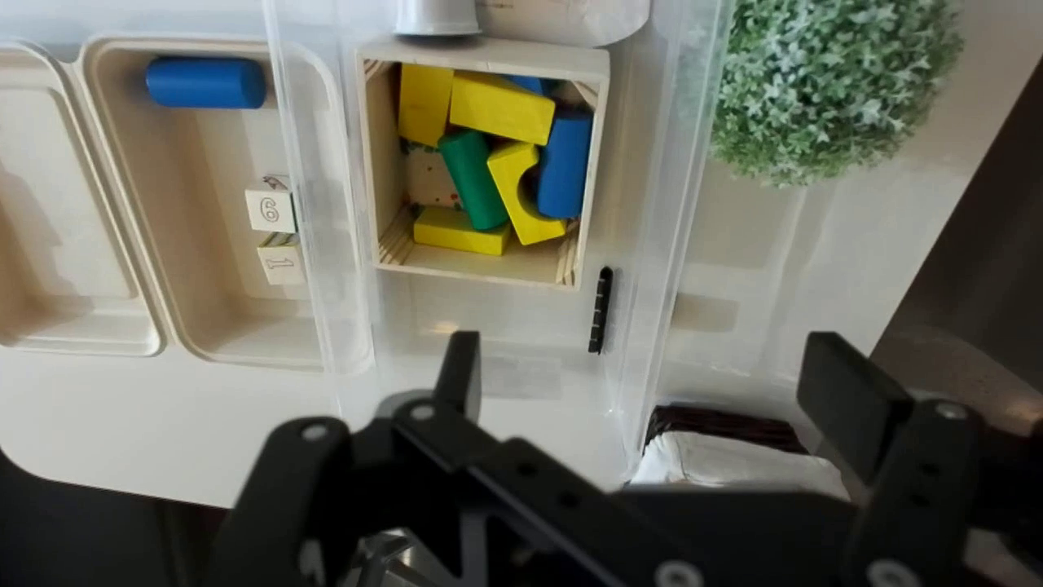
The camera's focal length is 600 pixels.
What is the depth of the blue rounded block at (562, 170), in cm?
36.0
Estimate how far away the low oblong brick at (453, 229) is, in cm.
39.8
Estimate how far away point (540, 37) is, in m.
0.35
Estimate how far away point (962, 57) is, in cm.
34.7
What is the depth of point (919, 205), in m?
0.40
